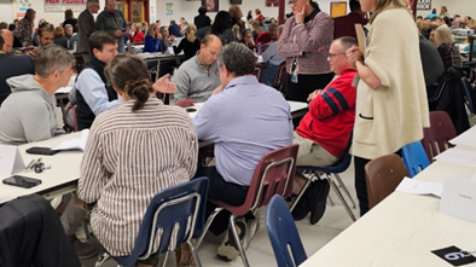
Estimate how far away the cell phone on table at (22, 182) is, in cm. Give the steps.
Edge pixels: (5, 178), (39, 184)
Real size ≈ 15.4 cm
Size in the image = sqrt((39 - 5)^2 + (184 - 178)^2) = 35 px
Focal length ≈ 500 px
Depth = focal length * real size / size in the image = 500 * 15.4 / 35 = 220.0 cm
